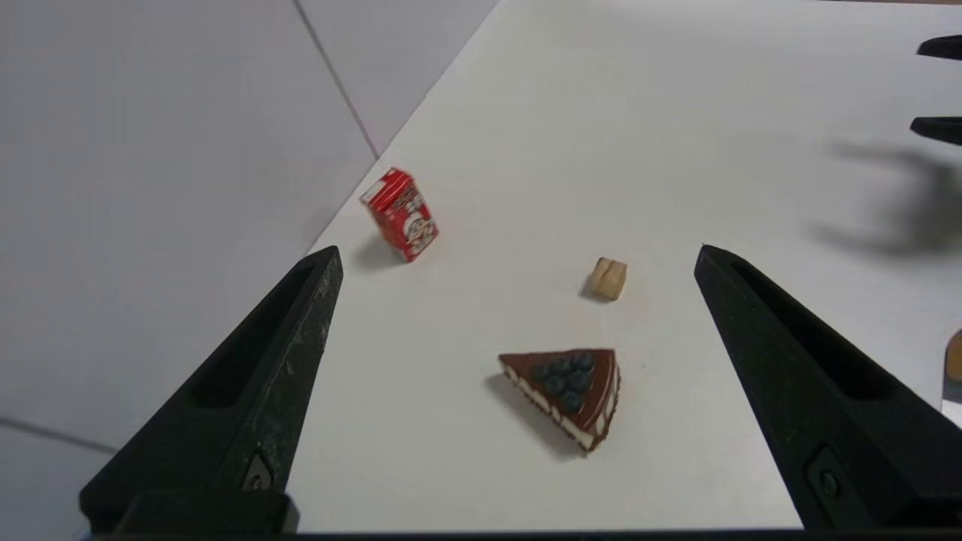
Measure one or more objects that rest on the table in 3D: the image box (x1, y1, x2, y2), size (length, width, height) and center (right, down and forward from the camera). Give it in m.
1. chocolate cake slice: [499, 349, 620, 452]; [0.087, 0.066, 0.048]; [0.062, 0.103, 0.372] m
2. small wooden block: [588, 258, 627, 301]; [0.030, 0.027, 0.026]; [0.114, 0.011, 0.432] m
3. red carton: [361, 168, 438, 262]; [0.049, 0.025, 0.095]; [-0.077, -0.049, 0.482] m

